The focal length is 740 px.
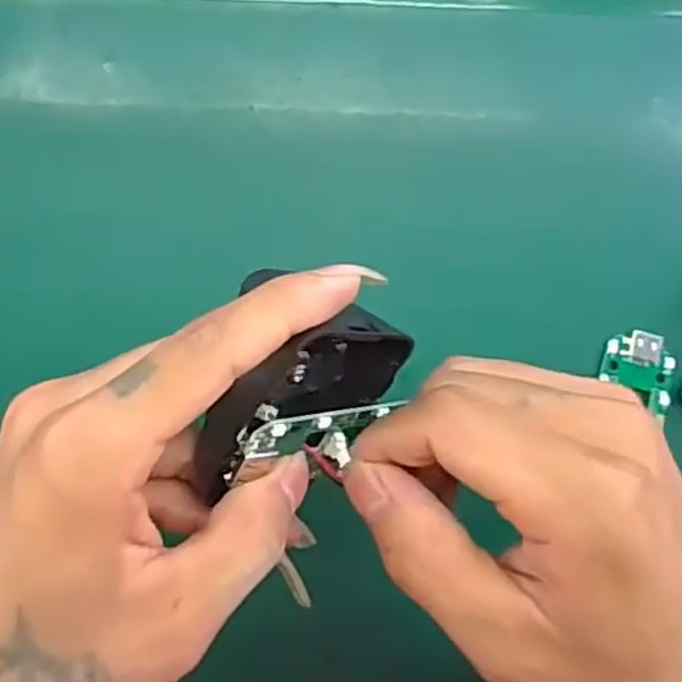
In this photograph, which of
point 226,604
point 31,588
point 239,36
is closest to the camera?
point 31,588

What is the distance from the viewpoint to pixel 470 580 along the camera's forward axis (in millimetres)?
206

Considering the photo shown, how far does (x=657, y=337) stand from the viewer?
0.341 metres

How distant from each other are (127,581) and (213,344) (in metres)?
0.060

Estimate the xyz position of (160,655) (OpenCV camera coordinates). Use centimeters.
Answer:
(-4.4, 7.3, 18.5)

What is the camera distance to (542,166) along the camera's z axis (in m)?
0.334

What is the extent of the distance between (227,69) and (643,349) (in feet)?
0.707

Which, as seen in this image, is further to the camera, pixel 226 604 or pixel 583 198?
pixel 583 198

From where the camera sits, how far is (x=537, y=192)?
13.11 inches

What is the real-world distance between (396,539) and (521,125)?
0.202 metres

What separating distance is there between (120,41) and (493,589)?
253 millimetres

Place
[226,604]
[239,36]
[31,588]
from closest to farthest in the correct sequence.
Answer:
[31,588], [226,604], [239,36]

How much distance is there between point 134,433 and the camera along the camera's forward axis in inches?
6.67

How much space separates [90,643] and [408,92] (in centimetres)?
24.4

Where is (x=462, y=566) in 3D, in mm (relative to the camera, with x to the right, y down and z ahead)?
(29, 55, 207)

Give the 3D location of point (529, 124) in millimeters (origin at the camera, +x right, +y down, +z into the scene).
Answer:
(82, -98, 333)

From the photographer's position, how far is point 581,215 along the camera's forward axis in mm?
338

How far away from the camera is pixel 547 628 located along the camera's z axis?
202 mm

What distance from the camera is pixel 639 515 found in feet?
0.616

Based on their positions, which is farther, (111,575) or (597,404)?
(597,404)

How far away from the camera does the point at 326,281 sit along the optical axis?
0.189 meters

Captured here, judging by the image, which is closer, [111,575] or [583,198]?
[111,575]

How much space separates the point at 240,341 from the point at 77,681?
84mm
